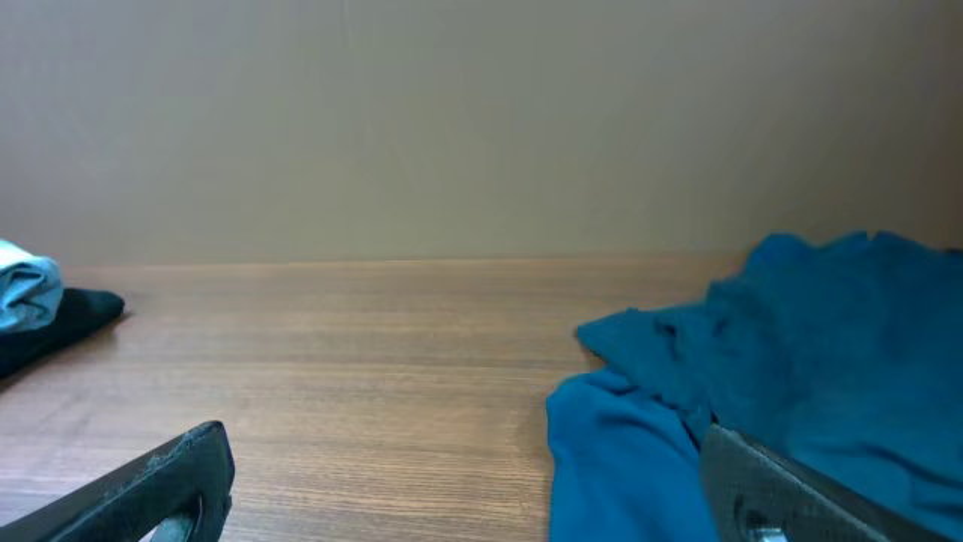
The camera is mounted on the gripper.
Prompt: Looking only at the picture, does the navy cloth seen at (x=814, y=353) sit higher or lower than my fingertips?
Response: In the picture, the navy cloth seen at (x=814, y=353) appears higher than the fingertips.

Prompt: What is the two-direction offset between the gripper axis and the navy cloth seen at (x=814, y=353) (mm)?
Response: Aligning the claw with the navy cloth seen at (x=814, y=353) in the gripper frame takes 252 mm to the right and 137 mm down.

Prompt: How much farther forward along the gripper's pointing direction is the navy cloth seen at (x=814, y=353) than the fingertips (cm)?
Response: The navy cloth seen at (x=814, y=353) is 23.5 cm ahead.

